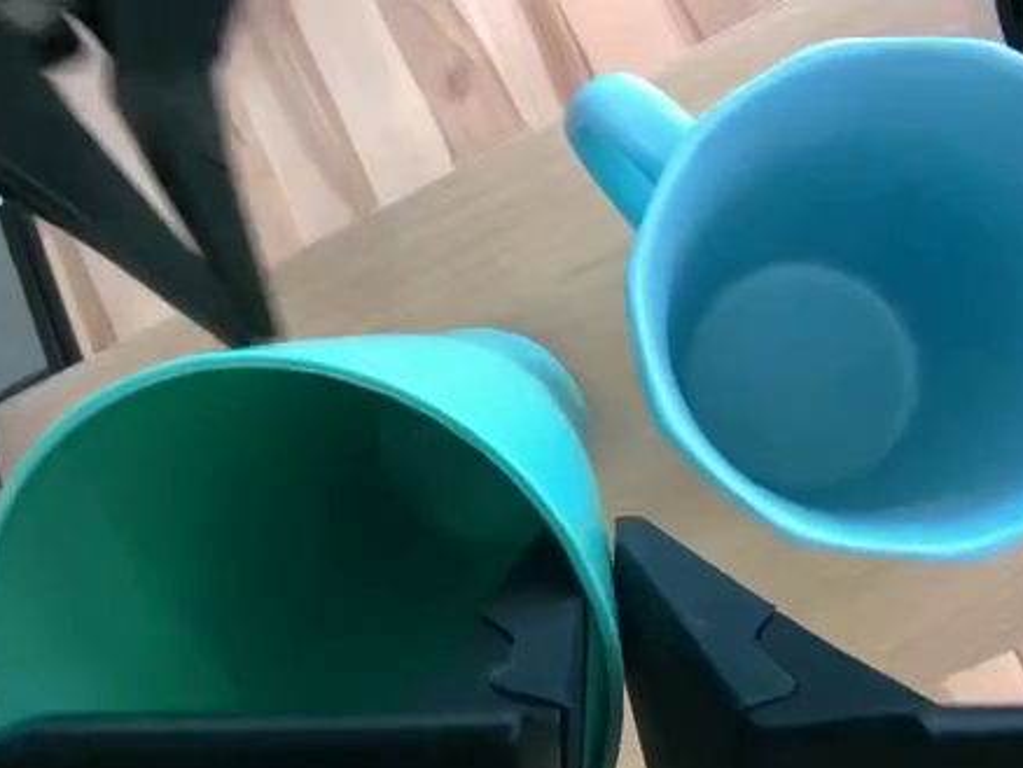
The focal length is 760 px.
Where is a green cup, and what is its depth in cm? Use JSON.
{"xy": [269, 538], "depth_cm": 14.3}
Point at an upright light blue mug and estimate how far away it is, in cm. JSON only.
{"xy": [900, 304], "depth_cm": 19.7}
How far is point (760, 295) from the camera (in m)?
0.209
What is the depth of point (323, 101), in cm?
41.1
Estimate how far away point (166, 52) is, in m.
0.144
